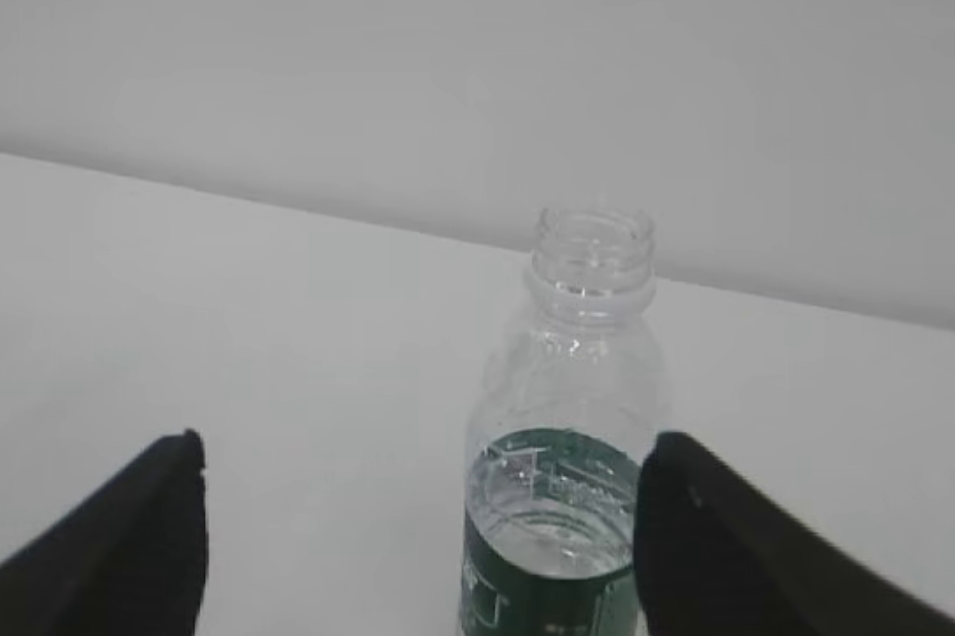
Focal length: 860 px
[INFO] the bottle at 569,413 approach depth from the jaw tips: 10 centimeters
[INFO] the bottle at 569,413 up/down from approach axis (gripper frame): 6 centimeters down
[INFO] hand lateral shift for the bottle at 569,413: 4 centimeters to the right
